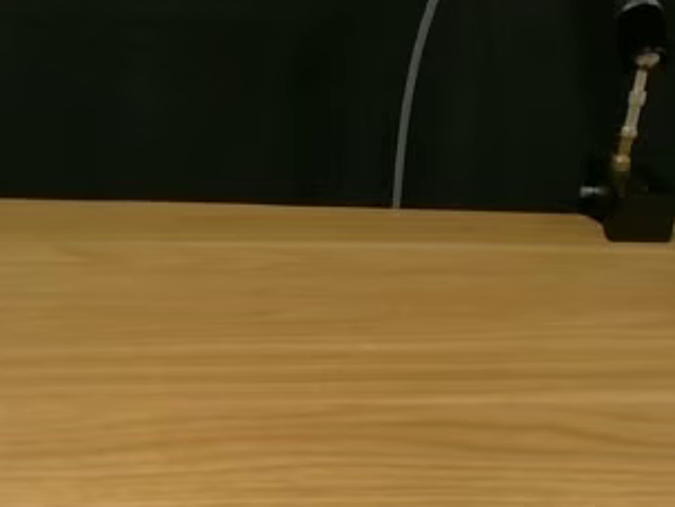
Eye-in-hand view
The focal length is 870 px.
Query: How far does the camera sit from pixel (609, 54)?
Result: 67.2 centimetres
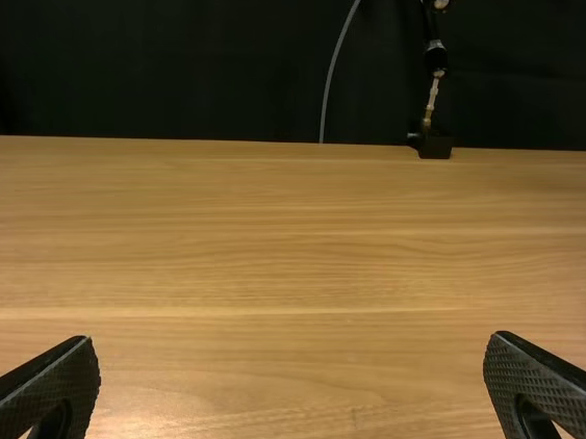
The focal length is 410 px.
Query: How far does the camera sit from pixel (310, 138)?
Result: 67.9 centimetres
